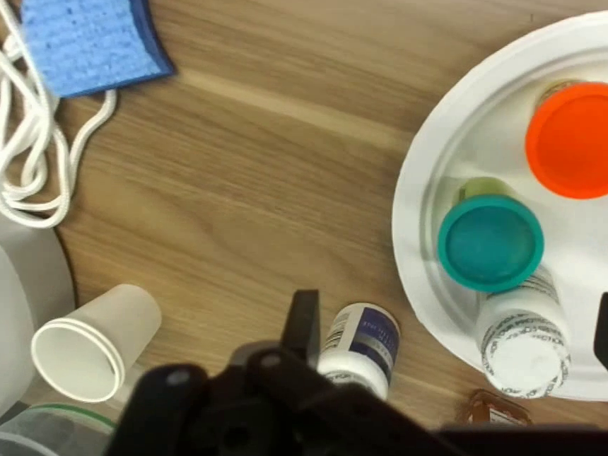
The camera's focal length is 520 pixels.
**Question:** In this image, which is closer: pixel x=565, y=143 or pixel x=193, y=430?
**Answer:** pixel x=193, y=430

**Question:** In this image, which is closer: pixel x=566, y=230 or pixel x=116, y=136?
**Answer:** pixel x=566, y=230

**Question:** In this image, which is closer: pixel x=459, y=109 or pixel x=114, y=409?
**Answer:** pixel x=459, y=109

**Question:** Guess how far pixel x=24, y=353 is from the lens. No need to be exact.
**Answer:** roughly 37cm

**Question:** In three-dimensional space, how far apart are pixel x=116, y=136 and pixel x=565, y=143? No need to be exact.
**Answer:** roughly 27cm

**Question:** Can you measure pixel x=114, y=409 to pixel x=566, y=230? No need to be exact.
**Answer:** roughly 33cm

